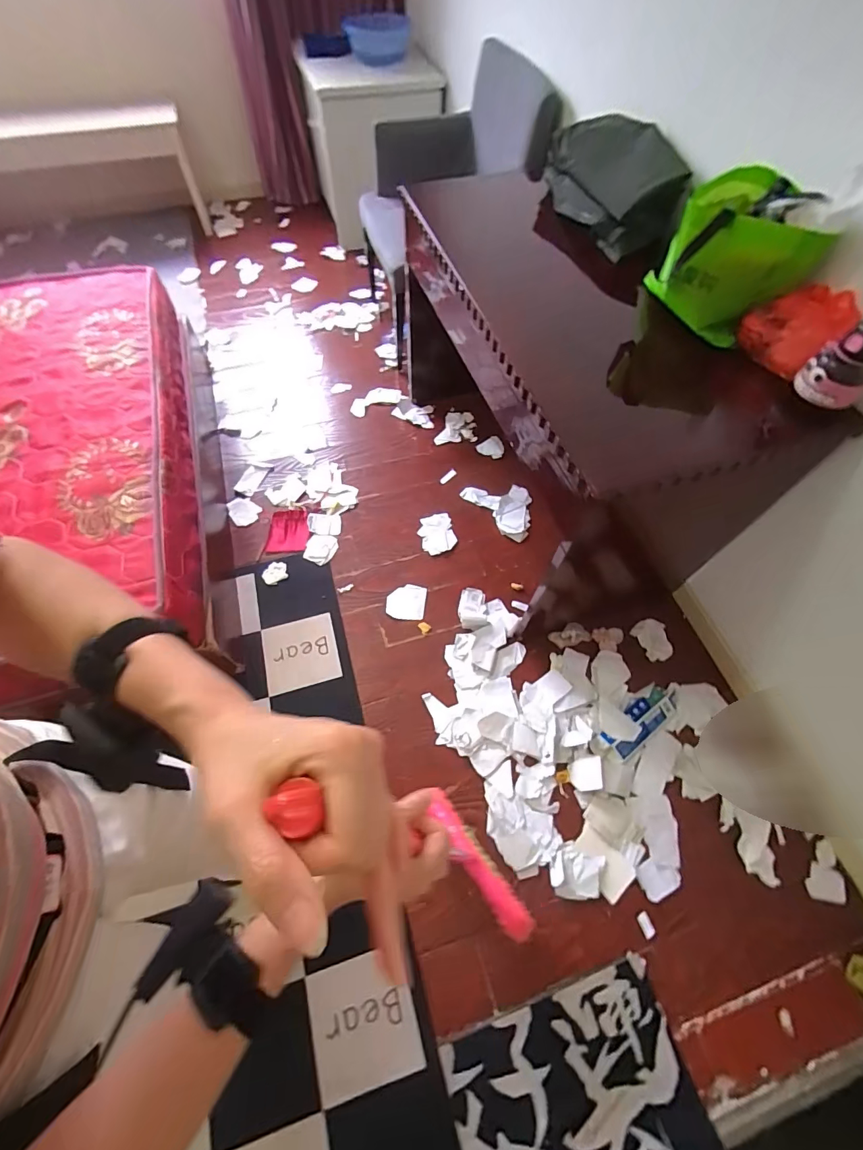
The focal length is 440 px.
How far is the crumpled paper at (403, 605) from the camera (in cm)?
140.5
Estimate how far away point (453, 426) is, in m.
1.720
